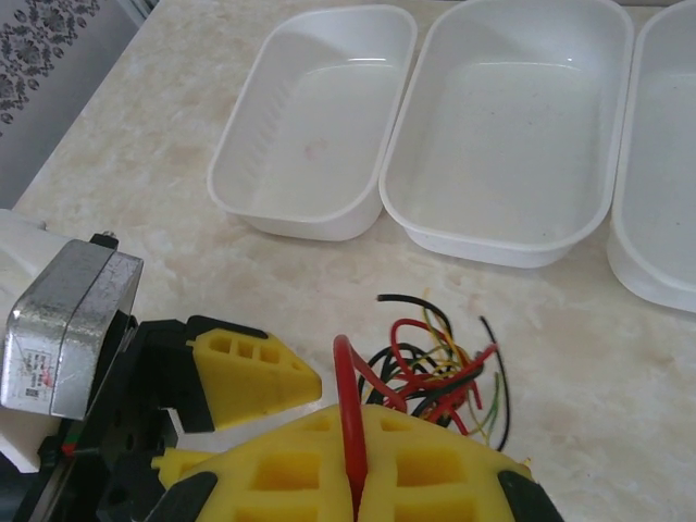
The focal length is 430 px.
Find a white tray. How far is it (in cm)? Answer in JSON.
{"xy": [501, 160], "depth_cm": 38.4}
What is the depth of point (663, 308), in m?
0.306
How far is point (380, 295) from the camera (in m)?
0.369
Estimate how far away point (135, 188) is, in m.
0.503
